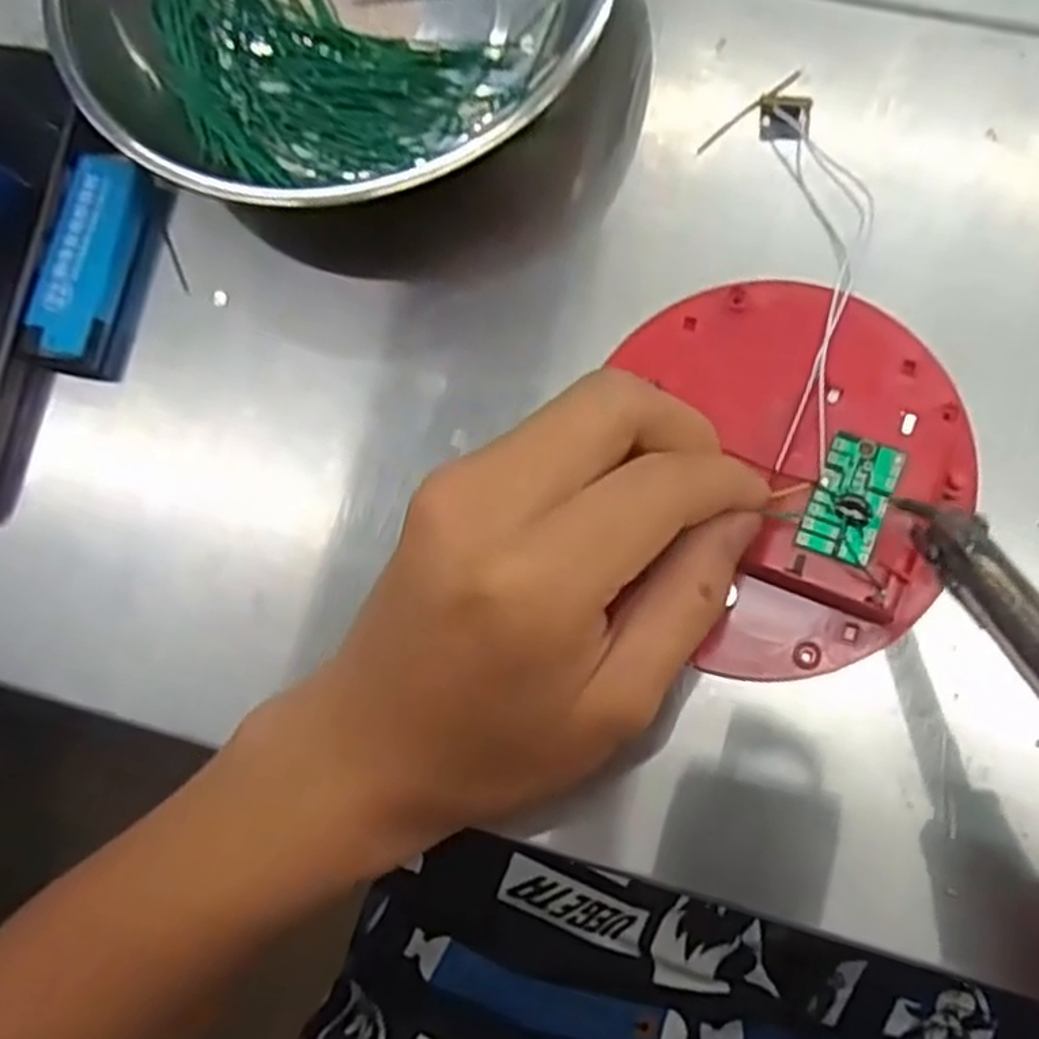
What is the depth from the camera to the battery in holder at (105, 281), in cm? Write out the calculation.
Edge pixels: (127, 160), (64, 373)
Actual span across the view ≈ 7.7 cm
Span in the image = √((127 - 64)² + (373 - 160)²) = 222 px
Focal length ≈ 900 px
Distance from the camera = focal length × actual span / span in the image = 900 × 7.7 / 222 = 31.2 cm
